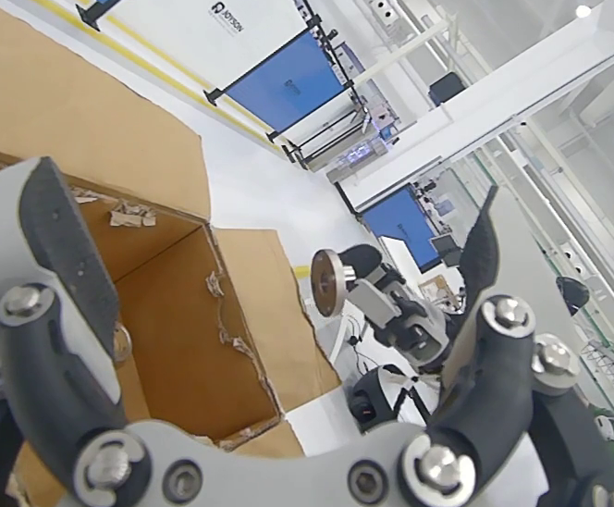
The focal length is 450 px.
<question>Ranking point [455, 91] and point [158, 61] by distance from the camera, which comes out farther?
1. point [158, 61] 2. point [455, 91]</question>
<answer>2</answer>
<question>If I'm looking through this camera, how far away is point [276, 61]?
1. 11.8 feet 2. 7.1 feet 3. 4.3 feet 4. 19.6 feet</question>
<answer>1</answer>
<question>Point [403, 155]: more than 10 feet from the lens or not?
1. Yes 2. No</question>
<answer>1</answer>
